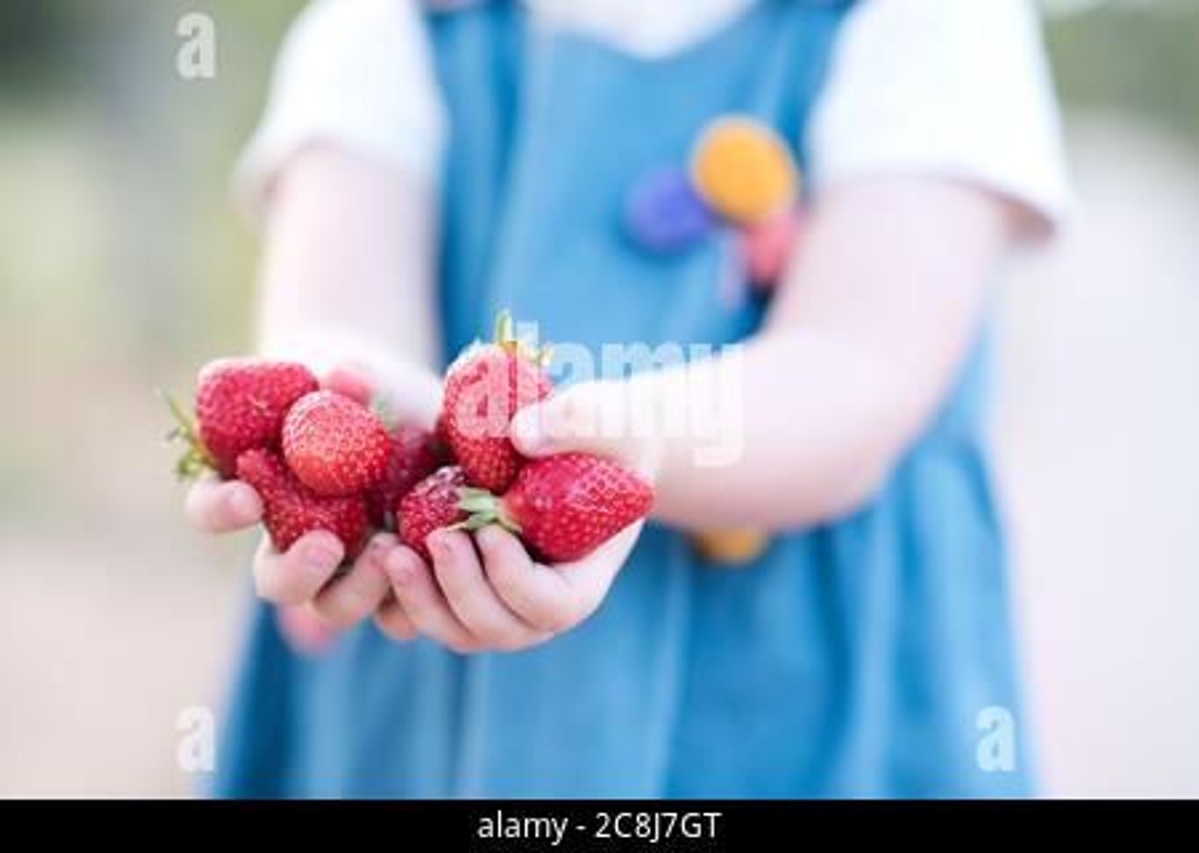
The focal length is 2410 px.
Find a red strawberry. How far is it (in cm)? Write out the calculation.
Position in the image: (563, 505)
Endpoints: (464, 510), (651, 497)
Size in the image = sqrt((651 - 464)^2 + (510 - 497)^2) = 187 px
True size: about 4.0 cm
Depth = focal length * true size / size in the image = 2410 * 4.0 / 187 = 51.6 cm
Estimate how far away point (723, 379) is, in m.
0.591
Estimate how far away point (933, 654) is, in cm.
66.4
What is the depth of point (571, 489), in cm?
51.1
